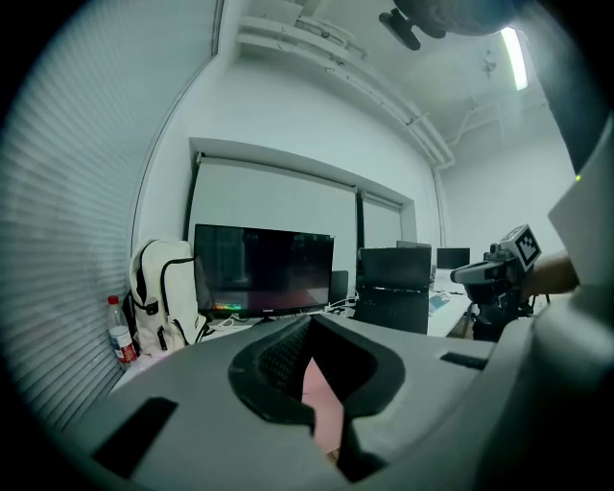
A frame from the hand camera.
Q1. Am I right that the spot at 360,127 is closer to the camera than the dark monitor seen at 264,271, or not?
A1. No.

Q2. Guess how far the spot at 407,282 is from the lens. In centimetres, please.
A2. About 66.2cm.

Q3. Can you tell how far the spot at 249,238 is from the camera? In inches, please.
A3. About 22.4in.

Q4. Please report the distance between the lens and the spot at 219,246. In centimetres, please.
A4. About 52.3cm.

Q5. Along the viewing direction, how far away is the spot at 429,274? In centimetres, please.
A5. About 58.3cm.

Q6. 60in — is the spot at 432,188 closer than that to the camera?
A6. No.

